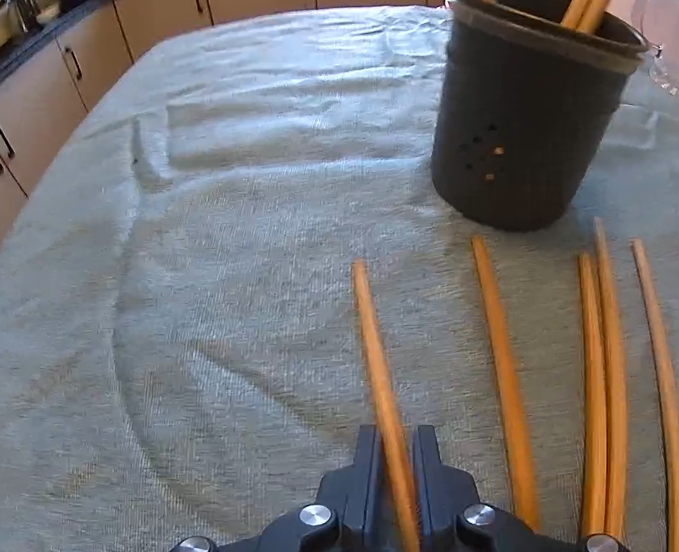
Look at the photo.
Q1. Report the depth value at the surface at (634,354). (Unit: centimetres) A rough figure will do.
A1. around 13 centimetres

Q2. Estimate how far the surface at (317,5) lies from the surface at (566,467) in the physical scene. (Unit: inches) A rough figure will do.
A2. around 57 inches

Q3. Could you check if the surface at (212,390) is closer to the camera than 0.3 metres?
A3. yes

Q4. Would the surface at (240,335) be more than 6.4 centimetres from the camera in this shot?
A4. yes

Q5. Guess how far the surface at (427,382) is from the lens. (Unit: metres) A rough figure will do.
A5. around 0.13 metres

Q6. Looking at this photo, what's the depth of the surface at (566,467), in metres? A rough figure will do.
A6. around 0.11 metres

